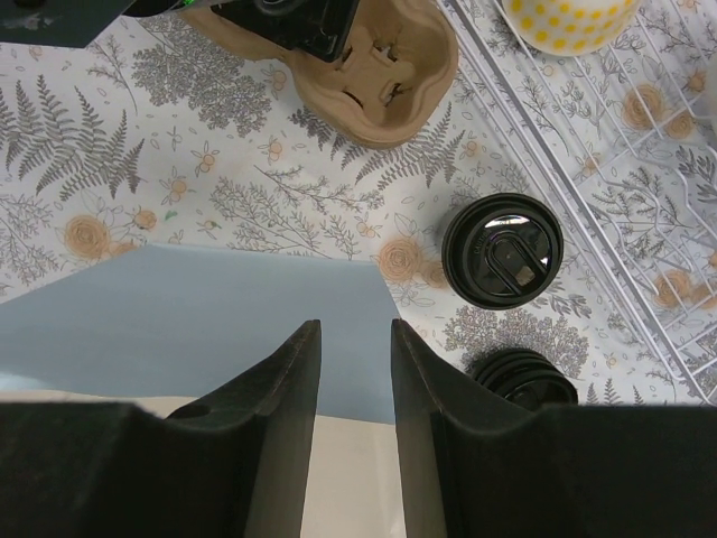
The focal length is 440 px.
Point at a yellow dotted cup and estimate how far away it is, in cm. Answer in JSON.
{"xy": [558, 27], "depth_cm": 34.4}
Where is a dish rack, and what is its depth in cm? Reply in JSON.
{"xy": [633, 196], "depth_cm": 42.1}
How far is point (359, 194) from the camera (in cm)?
40.7
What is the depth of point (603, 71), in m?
0.395
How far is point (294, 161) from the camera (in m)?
0.398
